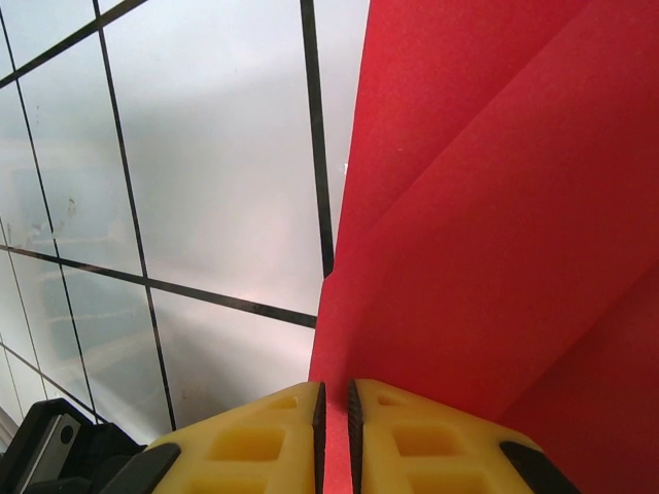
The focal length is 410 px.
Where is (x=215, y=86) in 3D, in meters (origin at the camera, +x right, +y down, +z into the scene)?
(-0.033, -0.048, 0.117)

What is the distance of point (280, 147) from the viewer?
4.20 inches

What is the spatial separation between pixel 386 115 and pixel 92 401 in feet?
0.879

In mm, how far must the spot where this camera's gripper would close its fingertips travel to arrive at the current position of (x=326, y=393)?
3

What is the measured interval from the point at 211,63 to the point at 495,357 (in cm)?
10.6

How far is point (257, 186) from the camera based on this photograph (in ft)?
0.379

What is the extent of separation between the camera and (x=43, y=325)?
0.283m

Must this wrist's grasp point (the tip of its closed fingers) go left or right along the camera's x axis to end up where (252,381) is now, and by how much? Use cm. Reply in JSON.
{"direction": "left", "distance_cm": 2.8}

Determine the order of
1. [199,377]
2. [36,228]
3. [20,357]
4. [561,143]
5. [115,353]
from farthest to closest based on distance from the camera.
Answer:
1. [20,357]
2. [36,228]
3. [115,353]
4. [199,377]
5. [561,143]

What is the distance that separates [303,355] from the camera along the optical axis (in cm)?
12.0

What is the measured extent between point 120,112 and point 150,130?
2.2 centimetres

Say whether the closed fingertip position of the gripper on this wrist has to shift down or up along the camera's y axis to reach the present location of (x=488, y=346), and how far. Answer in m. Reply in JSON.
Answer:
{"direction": "up", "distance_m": 0.018}

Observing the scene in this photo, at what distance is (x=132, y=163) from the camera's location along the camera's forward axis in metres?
0.157

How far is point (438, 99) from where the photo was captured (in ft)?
0.223

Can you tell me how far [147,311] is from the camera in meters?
0.177

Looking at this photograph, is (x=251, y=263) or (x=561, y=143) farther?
(x=251, y=263)

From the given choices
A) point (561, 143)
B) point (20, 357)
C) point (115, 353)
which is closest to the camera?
point (561, 143)

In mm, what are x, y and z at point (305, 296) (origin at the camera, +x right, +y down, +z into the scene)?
(-7, 13, 114)

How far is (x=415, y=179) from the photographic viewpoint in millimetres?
73

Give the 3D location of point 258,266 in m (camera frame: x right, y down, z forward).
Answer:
(-0.021, 0.004, 0.123)

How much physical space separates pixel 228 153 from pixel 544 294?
0.093 meters

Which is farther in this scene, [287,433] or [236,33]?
[236,33]

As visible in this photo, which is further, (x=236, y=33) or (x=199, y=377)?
(x=199, y=377)

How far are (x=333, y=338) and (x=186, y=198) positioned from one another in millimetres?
79

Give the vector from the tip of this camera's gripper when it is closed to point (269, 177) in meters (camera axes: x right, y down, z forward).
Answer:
(-0.019, -0.055, 0.019)

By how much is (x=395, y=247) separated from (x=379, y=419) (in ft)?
0.100

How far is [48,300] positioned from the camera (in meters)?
0.263
